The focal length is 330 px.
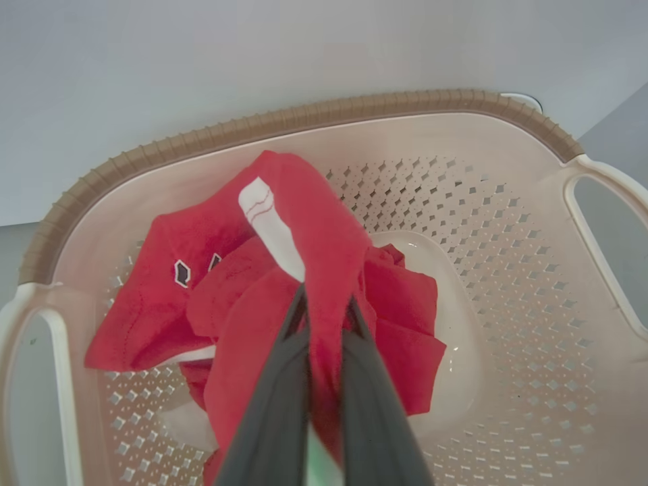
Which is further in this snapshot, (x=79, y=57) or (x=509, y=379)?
(x=509, y=379)

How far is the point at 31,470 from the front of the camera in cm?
24.3

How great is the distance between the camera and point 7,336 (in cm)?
14.9

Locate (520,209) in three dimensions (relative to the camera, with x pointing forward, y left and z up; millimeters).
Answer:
(206, -124, 21)

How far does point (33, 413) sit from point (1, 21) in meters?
0.286

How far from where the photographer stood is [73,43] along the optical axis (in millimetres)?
147

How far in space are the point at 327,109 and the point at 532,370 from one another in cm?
21.5

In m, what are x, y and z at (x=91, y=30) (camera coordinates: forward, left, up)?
(0.143, 0.101, 0.093)

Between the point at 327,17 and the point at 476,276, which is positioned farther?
the point at 476,276

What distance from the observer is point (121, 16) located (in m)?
0.141

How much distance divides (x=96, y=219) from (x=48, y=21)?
0.091 metres

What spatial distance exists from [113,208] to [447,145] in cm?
20.8

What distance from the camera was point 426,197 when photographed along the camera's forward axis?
258 mm

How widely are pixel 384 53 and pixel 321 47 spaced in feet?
0.123

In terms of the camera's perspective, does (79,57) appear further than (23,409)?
No

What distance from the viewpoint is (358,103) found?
0.214 meters

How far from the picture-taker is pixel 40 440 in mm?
250

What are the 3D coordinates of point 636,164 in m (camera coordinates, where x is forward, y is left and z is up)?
(0.424, -0.416, 0.105)

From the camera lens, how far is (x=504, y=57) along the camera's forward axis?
0.212m

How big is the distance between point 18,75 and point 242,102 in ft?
0.356

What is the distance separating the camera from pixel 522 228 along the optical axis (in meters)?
0.206
